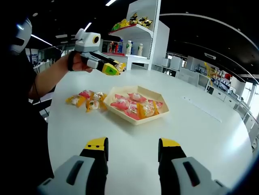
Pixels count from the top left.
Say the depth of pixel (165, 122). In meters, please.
0.236 meters

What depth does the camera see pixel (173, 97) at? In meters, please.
0.412 meters

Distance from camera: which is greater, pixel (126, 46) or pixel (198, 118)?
pixel (126, 46)

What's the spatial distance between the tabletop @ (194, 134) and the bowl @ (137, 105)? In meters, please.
0.200 meters

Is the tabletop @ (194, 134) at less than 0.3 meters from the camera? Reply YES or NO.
YES

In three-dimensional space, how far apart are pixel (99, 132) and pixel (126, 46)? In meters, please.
0.948 meters

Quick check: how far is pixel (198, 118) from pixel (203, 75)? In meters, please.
1.827 meters

